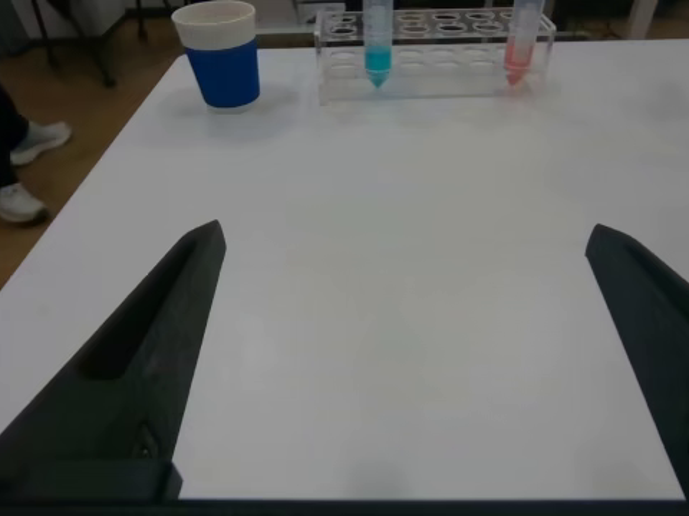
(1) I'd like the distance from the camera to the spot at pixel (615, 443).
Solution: around 21.9 cm
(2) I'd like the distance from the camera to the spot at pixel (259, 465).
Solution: around 22.5 cm
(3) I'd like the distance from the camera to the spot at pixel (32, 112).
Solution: around 218.0 cm
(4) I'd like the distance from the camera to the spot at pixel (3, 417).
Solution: around 25.2 cm
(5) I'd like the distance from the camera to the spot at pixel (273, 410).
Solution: around 24.5 cm
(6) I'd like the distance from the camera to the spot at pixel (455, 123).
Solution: around 45.3 cm
